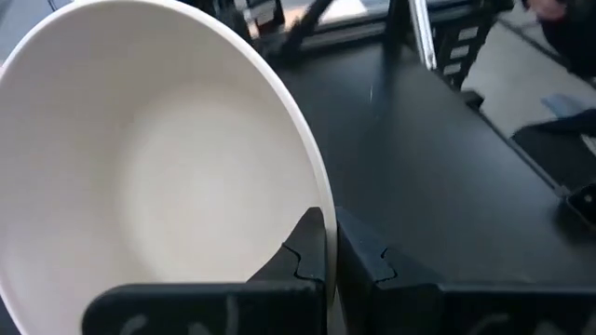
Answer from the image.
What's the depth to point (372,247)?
74 mm.
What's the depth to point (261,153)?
143 mm.
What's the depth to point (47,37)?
114 mm.
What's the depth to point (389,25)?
609 mm.
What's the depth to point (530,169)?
400 mm.
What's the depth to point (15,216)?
134 mm.
